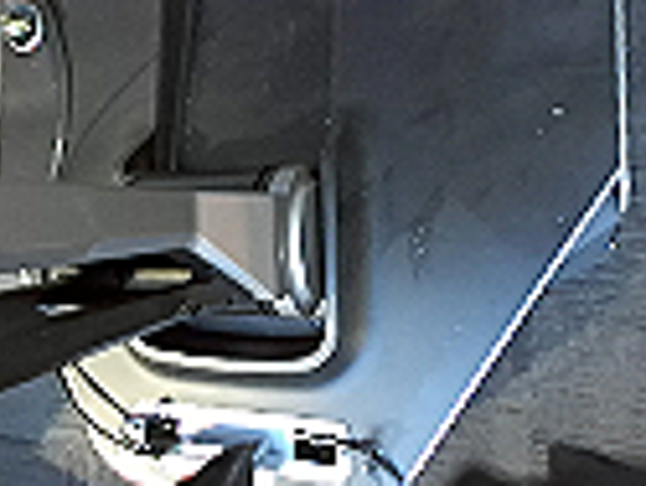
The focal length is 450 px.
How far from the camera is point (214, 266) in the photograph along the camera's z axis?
28.1 centimetres

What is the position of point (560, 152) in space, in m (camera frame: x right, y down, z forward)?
(0.192, -0.073, 0.362)

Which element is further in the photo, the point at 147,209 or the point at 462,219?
the point at 462,219

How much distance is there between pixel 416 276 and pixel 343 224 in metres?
0.079

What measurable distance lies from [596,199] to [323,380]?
0.903 feet

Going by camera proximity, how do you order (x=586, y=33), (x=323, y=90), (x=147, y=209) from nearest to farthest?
1. (x=147, y=209)
2. (x=586, y=33)
3. (x=323, y=90)

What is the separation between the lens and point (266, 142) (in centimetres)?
46.4

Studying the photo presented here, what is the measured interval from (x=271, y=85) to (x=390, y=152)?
6.18 inches

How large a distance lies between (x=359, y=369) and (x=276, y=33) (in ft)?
1.159

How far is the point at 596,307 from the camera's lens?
0.625 meters

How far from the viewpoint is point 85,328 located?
7.78 inches

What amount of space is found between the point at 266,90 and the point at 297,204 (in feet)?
0.618

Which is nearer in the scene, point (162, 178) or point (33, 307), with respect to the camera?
point (33, 307)

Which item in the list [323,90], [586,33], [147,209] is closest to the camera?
[147,209]

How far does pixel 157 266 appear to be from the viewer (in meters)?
0.313

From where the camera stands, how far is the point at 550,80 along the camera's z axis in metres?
0.366

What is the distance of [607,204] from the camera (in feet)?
1.167

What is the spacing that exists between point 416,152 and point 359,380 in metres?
0.208

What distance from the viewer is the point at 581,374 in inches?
25.01

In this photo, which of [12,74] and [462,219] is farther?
[12,74]

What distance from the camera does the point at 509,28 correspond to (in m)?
0.377

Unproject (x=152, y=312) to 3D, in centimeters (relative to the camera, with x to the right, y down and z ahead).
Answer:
(-8.9, 3.7, 23.7)

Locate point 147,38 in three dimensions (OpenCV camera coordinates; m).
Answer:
(-0.187, -0.218, 0.484)
